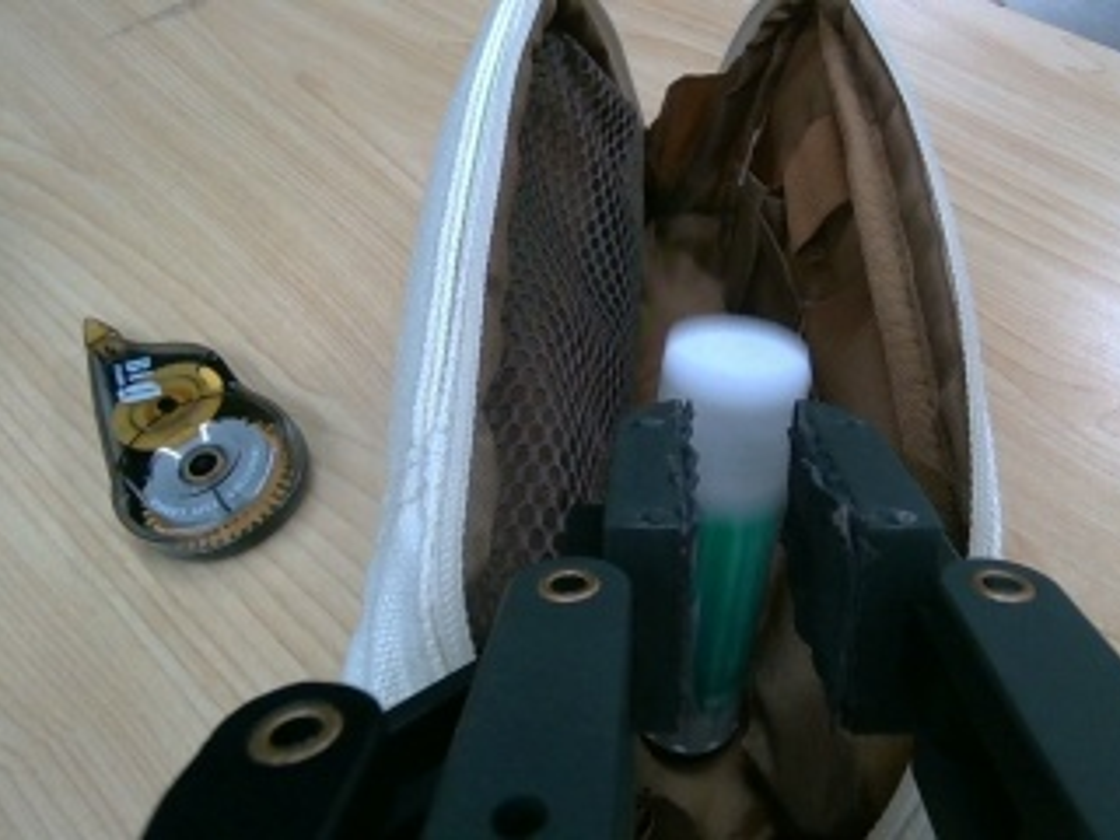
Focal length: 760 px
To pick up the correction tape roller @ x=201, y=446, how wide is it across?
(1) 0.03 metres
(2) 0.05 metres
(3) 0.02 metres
(2)

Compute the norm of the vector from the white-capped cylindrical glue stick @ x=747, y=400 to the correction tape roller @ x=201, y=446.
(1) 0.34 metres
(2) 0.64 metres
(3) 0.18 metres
(3)

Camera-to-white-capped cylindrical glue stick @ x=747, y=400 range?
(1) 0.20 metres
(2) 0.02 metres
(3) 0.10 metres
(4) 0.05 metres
(3)

